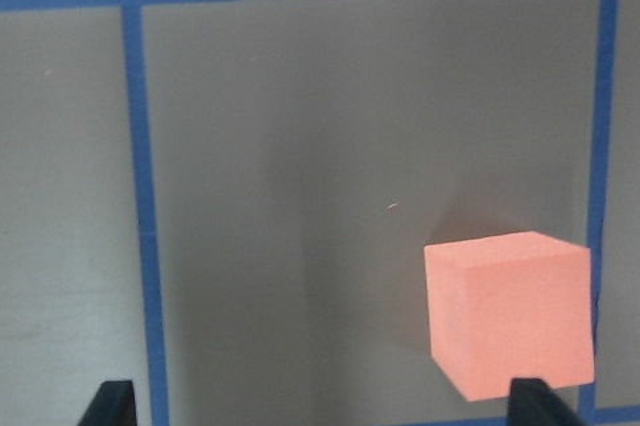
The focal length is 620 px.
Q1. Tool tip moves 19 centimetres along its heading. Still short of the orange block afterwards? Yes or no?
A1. no

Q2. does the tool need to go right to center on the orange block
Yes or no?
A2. yes

